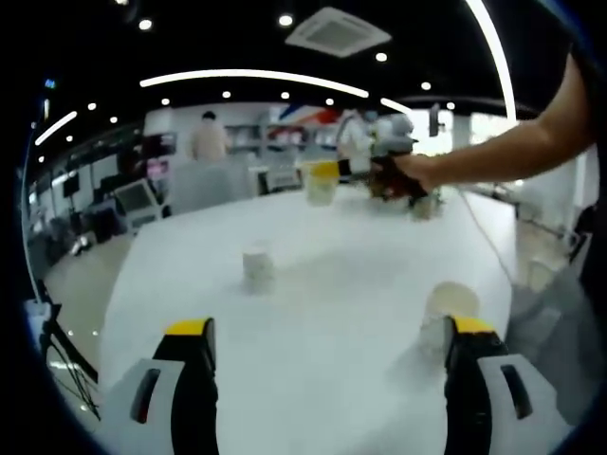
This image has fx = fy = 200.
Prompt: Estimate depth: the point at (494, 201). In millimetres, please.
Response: Close to 1331 millimetres.

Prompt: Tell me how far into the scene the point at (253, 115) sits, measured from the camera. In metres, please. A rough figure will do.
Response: 4.37 metres, roughly.

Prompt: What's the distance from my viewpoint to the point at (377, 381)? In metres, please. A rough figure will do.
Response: 0.20 metres, roughly.

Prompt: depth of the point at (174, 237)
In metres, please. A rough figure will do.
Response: Approximately 0.59 metres.

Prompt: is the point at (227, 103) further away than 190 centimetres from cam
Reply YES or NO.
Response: YES.

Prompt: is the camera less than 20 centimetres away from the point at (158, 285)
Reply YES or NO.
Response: NO.

